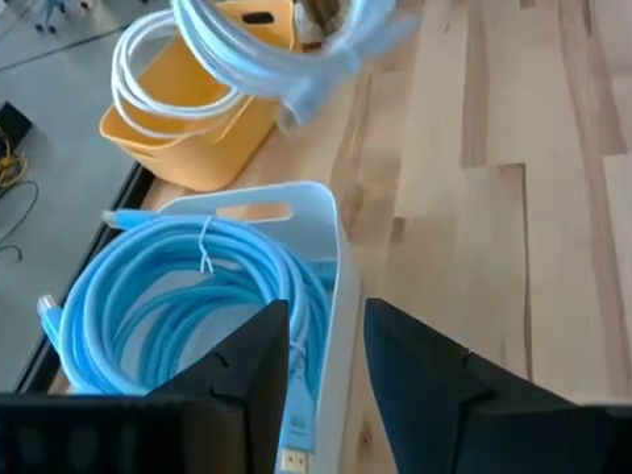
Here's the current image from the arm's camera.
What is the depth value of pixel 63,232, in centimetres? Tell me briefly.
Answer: The camera sees pixel 63,232 at a depth of 204.6 cm.
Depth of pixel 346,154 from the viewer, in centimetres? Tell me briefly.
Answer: The camera is separated from pixel 346,154 by 38.7 cm.
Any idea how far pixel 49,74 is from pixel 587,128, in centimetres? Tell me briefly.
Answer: The Euclidean distance from pixel 49,74 to pixel 587,128 measures 408.5 cm.
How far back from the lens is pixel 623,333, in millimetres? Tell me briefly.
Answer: Pixel 623,333 lies at roughly 236 mm from the camera.
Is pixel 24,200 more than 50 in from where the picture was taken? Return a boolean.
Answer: True
